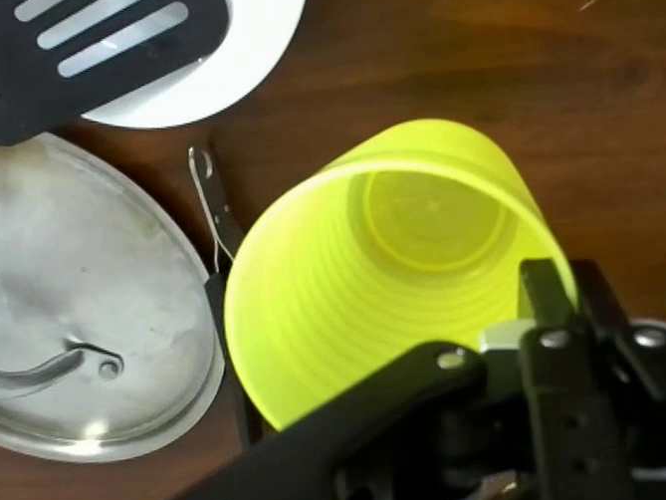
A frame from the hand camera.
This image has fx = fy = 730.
Give the depth of the steel lid at [37, 299] relative to the camera. Use cm. Round it. Write numbers in words.
thirty-six centimetres
Identify the one closer to the camera: point [151, 496] or the yellow cup at [386, 290].
the yellow cup at [386, 290]
What's the camera depth reading for the white bowl at [267, 10], in cm? Round it. Write numbers in words.
twenty-five centimetres
how much farther is point [13, 424] compared to point [501, 356]
Use cm. Round it. Write numbers in words.
twenty-nine centimetres
How far from the camera would you say point [95, 280] is, in cm? Round it. Write numbers in words.
thirty-five centimetres
how far away is point [662, 59] from the camera in this shot
Use cm. Round it. Write numbers in words.
twenty-five centimetres
